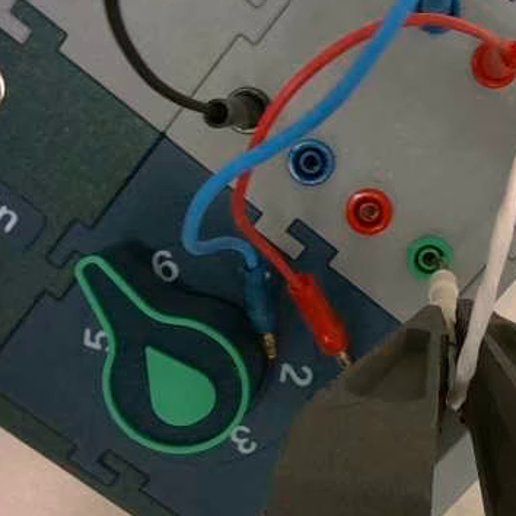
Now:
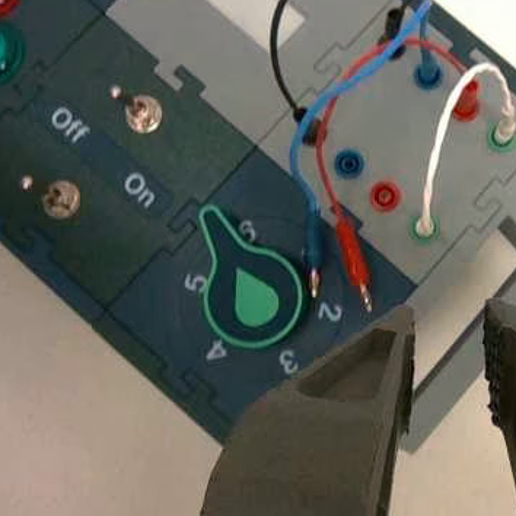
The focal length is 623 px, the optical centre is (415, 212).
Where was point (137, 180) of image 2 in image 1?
out of view
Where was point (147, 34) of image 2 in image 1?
out of view
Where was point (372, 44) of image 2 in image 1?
out of view
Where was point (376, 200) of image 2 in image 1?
[356, 218]
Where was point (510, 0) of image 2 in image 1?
out of view
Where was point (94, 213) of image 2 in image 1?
out of view
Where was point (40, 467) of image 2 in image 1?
out of view
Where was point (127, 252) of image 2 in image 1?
out of view
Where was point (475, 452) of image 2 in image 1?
hidden
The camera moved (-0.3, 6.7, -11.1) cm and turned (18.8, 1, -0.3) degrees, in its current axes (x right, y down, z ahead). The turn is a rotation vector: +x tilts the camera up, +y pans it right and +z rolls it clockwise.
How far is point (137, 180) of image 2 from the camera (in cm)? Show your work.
Same point in image 1: out of view, so can't triangulate
Depth ≈ 28.4 cm
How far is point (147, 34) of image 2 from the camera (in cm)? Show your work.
Same point in image 1: out of view, so can't triangulate
Depth ≈ 29.3 cm
